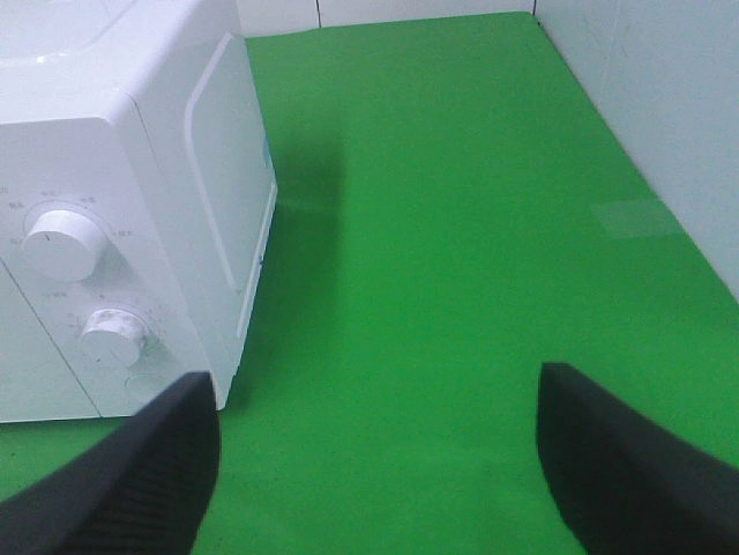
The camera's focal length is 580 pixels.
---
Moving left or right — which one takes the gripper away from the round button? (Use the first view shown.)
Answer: right
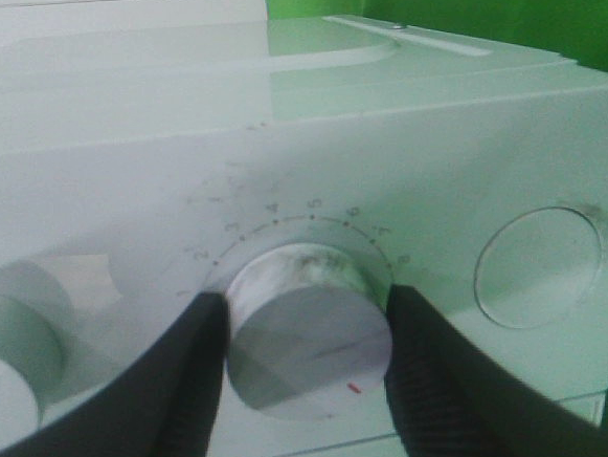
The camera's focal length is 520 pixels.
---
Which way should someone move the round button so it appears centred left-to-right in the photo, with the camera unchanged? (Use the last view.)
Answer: left
